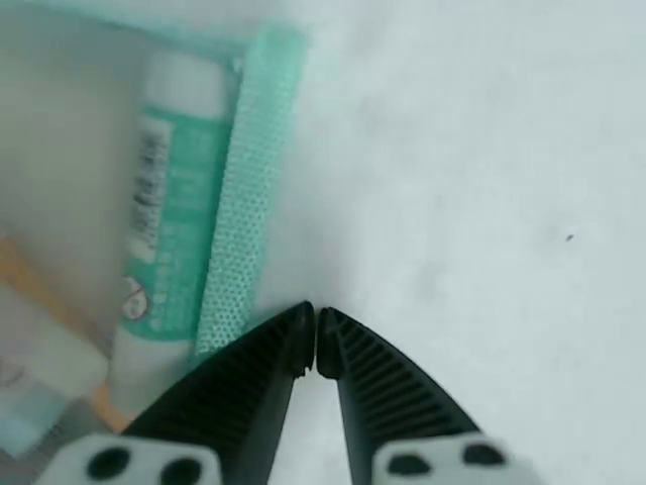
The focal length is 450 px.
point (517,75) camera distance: 0.143 metres
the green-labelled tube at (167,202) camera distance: 0.125 metres
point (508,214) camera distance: 0.154 metres
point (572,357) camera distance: 0.169 metres
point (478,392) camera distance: 0.170 metres
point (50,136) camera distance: 0.136 metres
